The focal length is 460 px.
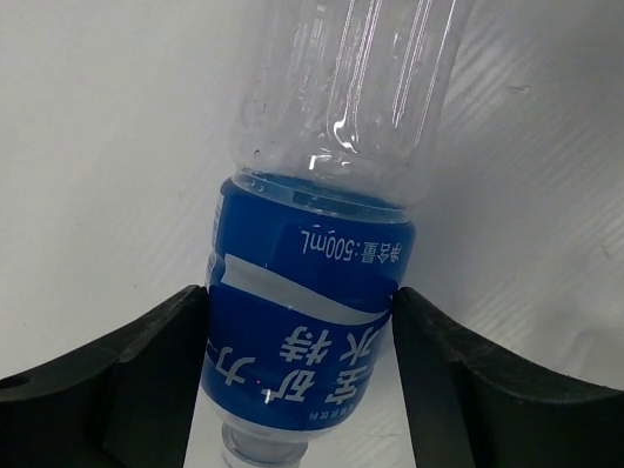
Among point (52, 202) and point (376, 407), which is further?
point (52, 202)

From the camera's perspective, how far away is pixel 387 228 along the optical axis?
0.417ft

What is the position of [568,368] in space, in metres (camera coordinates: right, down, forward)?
(0.096, 0.050, 0.168)

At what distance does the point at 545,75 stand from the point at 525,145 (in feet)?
0.08

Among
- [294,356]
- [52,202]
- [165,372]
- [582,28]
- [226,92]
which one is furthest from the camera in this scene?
[52,202]

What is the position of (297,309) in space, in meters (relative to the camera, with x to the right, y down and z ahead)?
(-0.004, 0.020, 0.123)

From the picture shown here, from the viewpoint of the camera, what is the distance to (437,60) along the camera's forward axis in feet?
0.53

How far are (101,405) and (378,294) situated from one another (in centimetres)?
7.9

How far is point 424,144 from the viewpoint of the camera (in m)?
0.17

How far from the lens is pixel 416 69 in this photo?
16.2 cm

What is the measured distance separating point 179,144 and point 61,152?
0.188 ft

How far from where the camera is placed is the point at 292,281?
122 mm

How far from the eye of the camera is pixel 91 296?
0.21 m

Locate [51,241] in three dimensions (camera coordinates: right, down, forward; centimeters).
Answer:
(-12.0, 0.4, 21.2)

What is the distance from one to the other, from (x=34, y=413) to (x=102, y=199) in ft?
0.53

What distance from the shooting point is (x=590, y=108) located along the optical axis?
154 millimetres

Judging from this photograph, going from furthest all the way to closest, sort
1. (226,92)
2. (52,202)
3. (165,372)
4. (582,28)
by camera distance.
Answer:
1. (52,202)
2. (226,92)
3. (582,28)
4. (165,372)

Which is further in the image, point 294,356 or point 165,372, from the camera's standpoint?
point 294,356

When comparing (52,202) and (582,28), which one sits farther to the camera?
(52,202)

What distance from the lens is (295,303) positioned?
4.85 inches

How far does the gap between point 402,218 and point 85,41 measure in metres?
0.15

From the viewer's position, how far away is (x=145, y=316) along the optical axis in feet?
0.37

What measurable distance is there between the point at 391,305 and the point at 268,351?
42 mm
